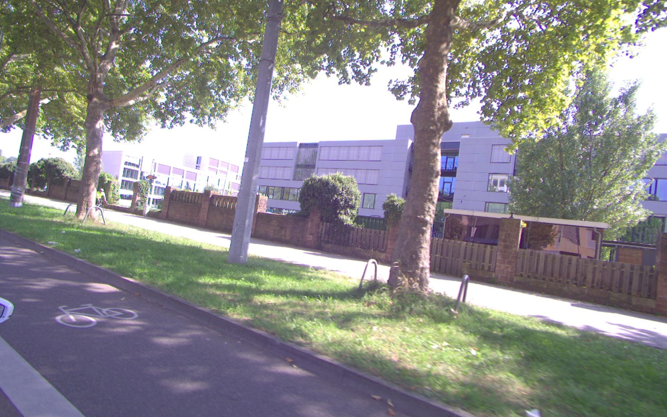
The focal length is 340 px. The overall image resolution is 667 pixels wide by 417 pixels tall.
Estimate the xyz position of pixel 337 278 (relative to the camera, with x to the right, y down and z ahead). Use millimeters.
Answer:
(83, 1671, 9764)

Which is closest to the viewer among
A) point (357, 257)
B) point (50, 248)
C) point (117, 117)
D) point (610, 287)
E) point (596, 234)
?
point (50, 248)

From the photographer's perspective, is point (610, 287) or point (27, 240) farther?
point (610, 287)

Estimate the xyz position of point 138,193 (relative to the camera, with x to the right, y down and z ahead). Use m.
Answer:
(-16.37, -1.94, 28.54)

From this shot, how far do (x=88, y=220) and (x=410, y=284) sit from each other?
1363cm

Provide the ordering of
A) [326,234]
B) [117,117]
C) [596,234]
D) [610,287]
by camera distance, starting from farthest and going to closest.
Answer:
[117,117] → [326,234] → [596,234] → [610,287]

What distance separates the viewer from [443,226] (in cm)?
1597

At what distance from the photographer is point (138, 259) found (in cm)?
729

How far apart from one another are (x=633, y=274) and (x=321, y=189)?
12882mm

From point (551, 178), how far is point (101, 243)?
2494 cm

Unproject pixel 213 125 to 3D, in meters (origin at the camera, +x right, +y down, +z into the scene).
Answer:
(-7.89, -5.77, 22.32)

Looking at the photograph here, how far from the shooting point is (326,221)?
18157mm

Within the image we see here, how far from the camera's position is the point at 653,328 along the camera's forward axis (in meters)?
8.50

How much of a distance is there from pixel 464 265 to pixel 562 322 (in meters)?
6.57

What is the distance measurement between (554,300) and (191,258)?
11060 millimetres

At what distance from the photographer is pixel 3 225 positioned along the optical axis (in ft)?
32.1

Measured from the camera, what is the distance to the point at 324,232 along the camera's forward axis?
1805 cm

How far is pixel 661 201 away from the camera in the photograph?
36.6 meters

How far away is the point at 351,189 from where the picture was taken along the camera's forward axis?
18209mm

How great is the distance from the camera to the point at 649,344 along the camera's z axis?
666 cm

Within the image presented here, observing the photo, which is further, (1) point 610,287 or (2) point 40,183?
(2) point 40,183

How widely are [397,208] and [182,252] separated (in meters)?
9.46

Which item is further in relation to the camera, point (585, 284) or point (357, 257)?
point (357, 257)
